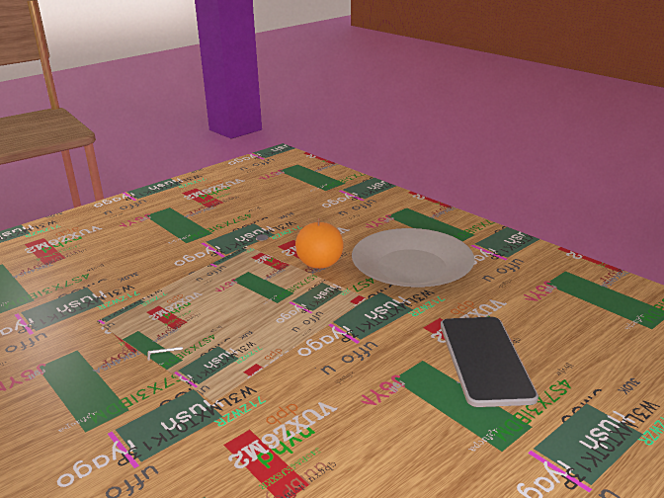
Let me know the depth of the plate @ (x=413, y=257).
(A) 188.7 cm (B) 89.8 cm (C) 42.7 cm (D) 396.4 cm
Answer:
B
The spot at pixel (x=509, y=269): how much farther than the phone @ (x=487, y=363)?
(A) 27.9 cm (B) 42.2 cm (C) 12.2 cm (D) 18.4 cm
Answer:
D
How far does the spot at pixel (x=483, y=327) lie from the point of view of this shot?
(A) 260.5 cm (B) 139.3 cm (C) 74.5 cm (D) 39.8 cm
Answer:
C
Note to self: check how much farther the spot at pixel (x=500, y=320) is from the camera than the spot at pixel (x=490, y=390).
(A) 10.6 cm (B) 6.5 cm
Answer:
A
How far off is the spot at pixel (x=483, y=327) from the spot at pixel (x=509, y=269)?
(A) 32.8 cm (B) 69.0 cm (C) 15.6 cm (D) 145.2 cm
Answer:
C
Calculate the distance from the phone @ (x=487, y=363) to the spot at pixel (x=135, y=338).
(A) 39.4 cm (B) 79.4 cm
Answer:
A
